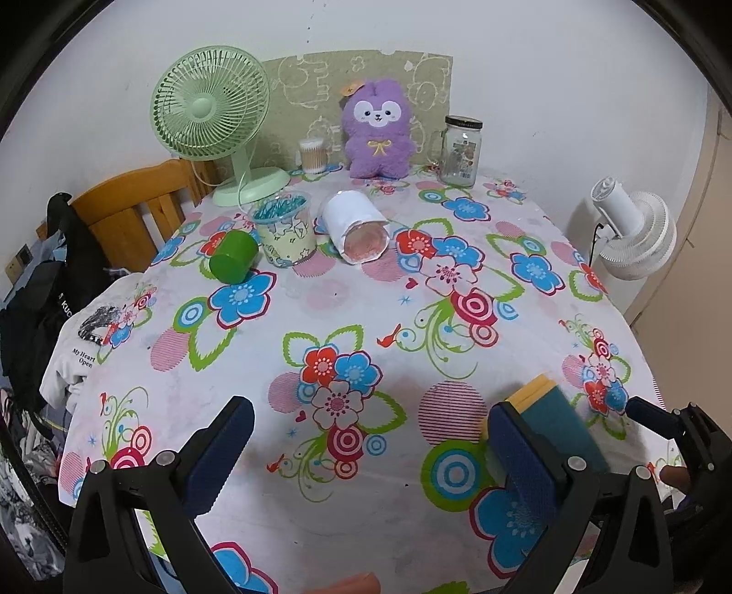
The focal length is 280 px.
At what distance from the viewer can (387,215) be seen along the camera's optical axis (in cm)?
40.9

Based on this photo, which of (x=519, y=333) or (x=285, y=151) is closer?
(x=519, y=333)

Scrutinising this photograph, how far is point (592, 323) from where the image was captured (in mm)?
261

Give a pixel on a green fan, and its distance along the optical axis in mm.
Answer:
(211,110), 295 mm

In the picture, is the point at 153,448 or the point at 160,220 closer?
the point at 153,448

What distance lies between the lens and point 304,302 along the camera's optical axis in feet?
0.96

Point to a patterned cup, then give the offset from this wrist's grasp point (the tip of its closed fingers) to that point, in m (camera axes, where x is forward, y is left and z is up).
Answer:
(286,236), offset (0.165, 0.092, 0.128)

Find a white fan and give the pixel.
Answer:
(636, 238)

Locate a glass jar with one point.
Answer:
[460,151]

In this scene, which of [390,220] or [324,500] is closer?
[324,500]

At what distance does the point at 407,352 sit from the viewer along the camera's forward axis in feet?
0.81

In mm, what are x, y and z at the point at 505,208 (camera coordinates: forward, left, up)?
(443, -249, 202)

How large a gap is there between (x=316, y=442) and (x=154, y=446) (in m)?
0.16

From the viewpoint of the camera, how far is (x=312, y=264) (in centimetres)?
33.3

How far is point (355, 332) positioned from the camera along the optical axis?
26.4 centimetres

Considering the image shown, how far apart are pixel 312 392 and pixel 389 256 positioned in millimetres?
195

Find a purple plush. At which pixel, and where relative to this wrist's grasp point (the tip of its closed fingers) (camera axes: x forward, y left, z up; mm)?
(378, 130), offset (318, -17, 393)

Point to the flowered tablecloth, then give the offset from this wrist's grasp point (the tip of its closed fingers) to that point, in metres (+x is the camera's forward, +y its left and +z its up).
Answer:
(389, 320), offset (0.142, -0.020, 0.033)

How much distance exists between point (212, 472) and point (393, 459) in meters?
0.14

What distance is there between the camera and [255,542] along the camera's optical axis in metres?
0.14

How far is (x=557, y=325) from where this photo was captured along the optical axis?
0.859 ft

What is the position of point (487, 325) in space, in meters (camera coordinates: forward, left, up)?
(0.264, -0.118, -0.007)

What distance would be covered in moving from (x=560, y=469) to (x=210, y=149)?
1.832ft
